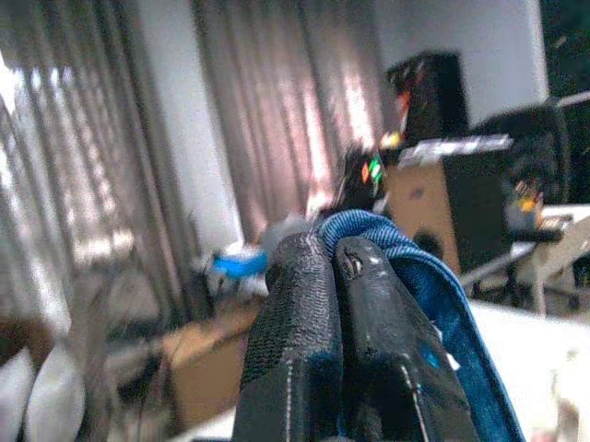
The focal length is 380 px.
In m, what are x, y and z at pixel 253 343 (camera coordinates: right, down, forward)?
(-0.007, 0.020, 0.062)

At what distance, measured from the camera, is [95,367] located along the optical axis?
110.1cm

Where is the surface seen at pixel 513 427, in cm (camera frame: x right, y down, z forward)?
(5.1, 4.9, 8.9)

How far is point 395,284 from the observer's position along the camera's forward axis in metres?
0.073

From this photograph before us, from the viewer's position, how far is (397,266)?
9.5 cm

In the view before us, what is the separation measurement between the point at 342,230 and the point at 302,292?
0.118 feet

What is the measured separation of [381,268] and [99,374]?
1.267 meters

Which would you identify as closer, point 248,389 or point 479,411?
point 248,389

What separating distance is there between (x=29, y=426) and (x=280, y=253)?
1.298m

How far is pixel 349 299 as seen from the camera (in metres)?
0.070

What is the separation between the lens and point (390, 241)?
0.098 m

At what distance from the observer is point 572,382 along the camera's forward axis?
15.15 inches

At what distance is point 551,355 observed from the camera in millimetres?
604

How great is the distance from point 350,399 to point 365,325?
0.040 ft

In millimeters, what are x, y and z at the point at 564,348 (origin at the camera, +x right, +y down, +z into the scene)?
(441, 210, 617)

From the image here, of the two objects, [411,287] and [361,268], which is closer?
[361,268]

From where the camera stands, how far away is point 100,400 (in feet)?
3.586

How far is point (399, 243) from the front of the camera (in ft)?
0.322

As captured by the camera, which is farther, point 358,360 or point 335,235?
point 335,235

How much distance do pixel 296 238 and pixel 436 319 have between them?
1.70 inches
